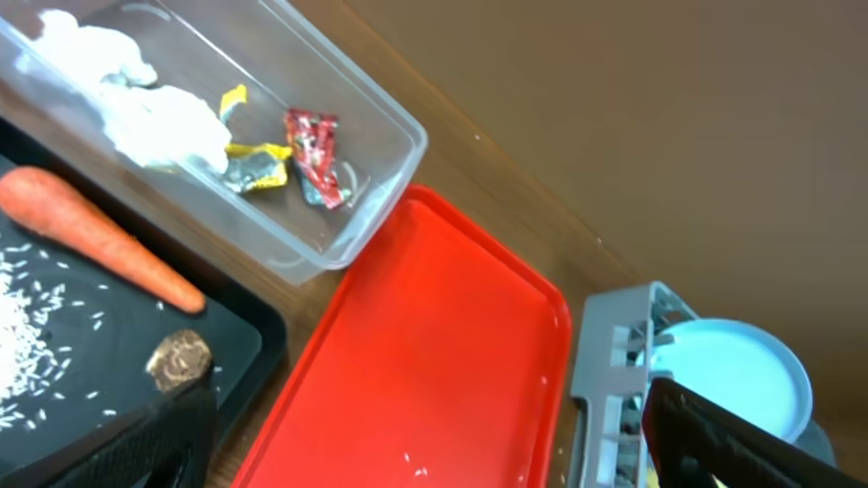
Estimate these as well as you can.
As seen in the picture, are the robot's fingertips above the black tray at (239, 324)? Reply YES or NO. NO
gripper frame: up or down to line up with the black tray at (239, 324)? down
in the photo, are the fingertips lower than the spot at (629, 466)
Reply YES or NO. NO
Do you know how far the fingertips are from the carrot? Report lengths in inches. 13.0 in
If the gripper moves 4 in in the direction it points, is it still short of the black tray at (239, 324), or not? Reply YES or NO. YES
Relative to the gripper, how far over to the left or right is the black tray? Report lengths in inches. left 6.4 in
